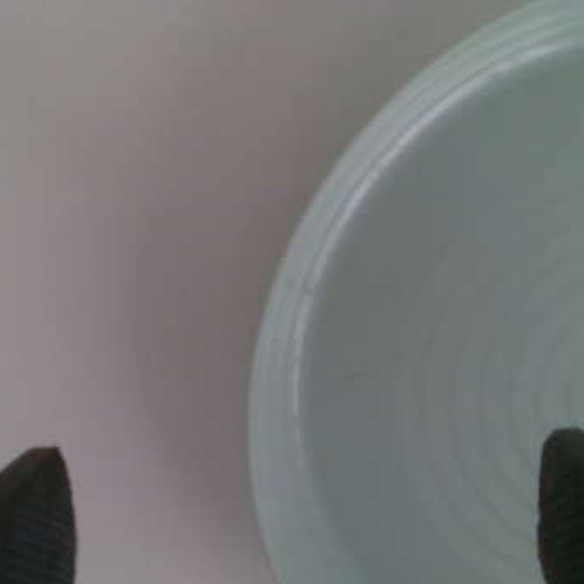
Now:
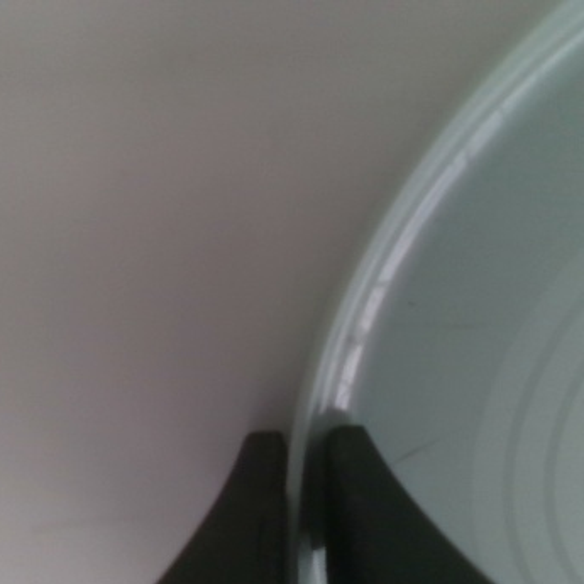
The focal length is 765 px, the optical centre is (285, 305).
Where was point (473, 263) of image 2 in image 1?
[385, 266]
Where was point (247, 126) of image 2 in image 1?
[249, 187]
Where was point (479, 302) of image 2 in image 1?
[391, 290]
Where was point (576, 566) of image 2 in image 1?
[475, 476]
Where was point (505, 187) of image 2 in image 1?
[401, 220]
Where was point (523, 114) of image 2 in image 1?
[408, 178]
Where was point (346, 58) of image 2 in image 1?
[303, 149]
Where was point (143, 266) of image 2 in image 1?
[190, 268]
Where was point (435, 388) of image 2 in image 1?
[368, 346]
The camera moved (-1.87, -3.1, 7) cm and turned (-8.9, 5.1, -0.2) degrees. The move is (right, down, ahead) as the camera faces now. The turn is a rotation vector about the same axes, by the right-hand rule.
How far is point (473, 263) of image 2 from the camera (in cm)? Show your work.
Same point in image 1: (385, 266)
Lens distortion: small
With the camera's turn undone = (385, 266) rotated by (8.9, -5.1, 0.2) degrees = (318, 146)
Shift in x = 318 − 473 = -155 px
Pixels from centre = 318 − 285 = 33 px
Depth = (focal length × move right − pixels from centre × move ahead) / shift = (765 × (-1.87) − 33 × 7) / (-155) = (-1430.55 − 231) / (-155) = -1661.55 / (-155) = 10.7 cm
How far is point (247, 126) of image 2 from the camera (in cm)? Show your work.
Same point in image 1: (249, 187)
Lens distortion: small
With the camera's turn undone = (249, 187) rotated by (8.9, -5.1, 0.2) degrees = (178, 59)
Shift in x = 178 − 247 = -69 px
Pixels from centre = 178 − 285 = -107 px
Depth = (focal length × move right − pixels from centre × move ahead) / shift = (765 × (-1.87) − (-107) × 7) / (-69) = (-1430.55 − (-749)) / (-69) = -681.55 / (-69) = 9.9 cm
